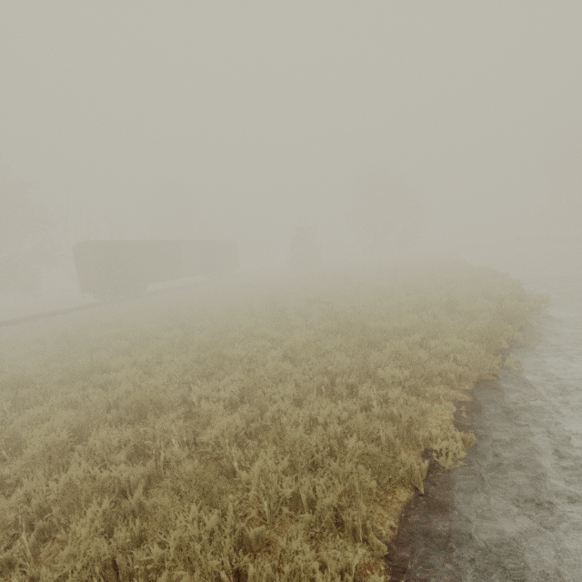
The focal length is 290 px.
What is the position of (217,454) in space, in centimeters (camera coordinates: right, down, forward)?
(-113, 253, 450)

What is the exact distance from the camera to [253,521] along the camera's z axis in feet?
10.9

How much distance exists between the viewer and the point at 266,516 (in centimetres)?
310

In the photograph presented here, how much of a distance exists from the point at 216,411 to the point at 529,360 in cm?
692

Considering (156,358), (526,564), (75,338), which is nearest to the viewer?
(526,564)

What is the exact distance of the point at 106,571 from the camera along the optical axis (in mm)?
2734

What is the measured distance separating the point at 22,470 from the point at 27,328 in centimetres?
1650

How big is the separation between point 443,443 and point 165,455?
3838mm

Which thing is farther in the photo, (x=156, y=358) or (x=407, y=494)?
(x=156, y=358)

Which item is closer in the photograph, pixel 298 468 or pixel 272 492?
pixel 272 492

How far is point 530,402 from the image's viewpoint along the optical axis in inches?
200

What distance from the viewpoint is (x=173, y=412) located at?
5.54 meters

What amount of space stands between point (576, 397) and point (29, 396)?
11365 millimetres

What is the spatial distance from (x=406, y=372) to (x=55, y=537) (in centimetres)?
549

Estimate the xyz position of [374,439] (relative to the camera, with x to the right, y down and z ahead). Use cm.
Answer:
(119, 213, 418)

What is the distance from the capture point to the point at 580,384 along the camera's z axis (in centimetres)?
555

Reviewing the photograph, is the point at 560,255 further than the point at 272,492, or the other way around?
the point at 560,255

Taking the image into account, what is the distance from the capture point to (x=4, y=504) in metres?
3.40

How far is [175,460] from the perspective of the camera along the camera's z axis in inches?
160

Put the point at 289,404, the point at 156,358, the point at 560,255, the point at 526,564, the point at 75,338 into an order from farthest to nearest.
the point at 560,255, the point at 75,338, the point at 156,358, the point at 289,404, the point at 526,564

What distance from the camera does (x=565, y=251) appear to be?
31297mm

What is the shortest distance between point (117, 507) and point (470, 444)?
181 inches

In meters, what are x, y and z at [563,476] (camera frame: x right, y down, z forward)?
(3.34, 2.28, 3.57)
